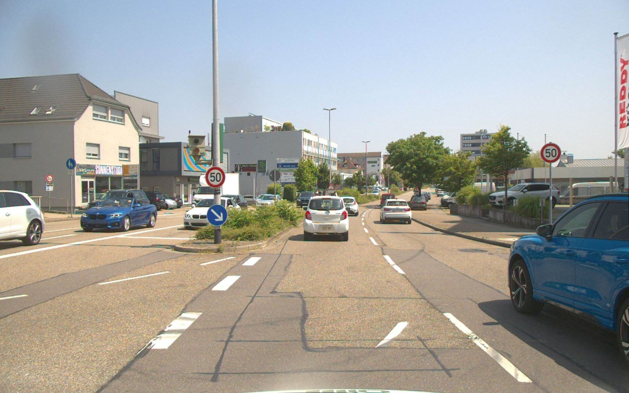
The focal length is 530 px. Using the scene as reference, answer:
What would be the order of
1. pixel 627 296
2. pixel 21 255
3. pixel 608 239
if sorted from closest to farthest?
pixel 627 296 → pixel 608 239 → pixel 21 255

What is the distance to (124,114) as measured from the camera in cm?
5313

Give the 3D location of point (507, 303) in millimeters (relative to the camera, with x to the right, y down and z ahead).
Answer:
(2813, 1576, 7913)

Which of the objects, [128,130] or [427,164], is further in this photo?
[427,164]

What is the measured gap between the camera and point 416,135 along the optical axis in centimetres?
7516

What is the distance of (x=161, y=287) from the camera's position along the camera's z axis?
8.87m

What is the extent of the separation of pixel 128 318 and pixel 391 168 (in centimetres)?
7159

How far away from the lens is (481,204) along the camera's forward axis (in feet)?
123

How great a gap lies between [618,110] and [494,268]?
1194 cm

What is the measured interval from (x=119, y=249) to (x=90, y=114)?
1471 inches

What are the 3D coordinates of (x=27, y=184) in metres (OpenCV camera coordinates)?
(-26.16, -0.73, 47.39)

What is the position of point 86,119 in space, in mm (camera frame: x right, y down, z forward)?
(-20906, -6287, 47474)

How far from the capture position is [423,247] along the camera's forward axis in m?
16.8

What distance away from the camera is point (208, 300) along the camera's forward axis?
7.81 m

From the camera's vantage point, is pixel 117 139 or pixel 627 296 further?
pixel 117 139

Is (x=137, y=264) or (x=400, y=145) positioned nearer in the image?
(x=137, y=264)

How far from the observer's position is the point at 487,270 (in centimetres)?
1151

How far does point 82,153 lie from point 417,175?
35.8 m

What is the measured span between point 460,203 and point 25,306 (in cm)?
3842

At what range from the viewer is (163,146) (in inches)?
2450

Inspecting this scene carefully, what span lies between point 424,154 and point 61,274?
5496 cm

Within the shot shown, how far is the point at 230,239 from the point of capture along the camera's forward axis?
16800mm

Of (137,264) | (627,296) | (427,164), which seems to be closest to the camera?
(627,296)
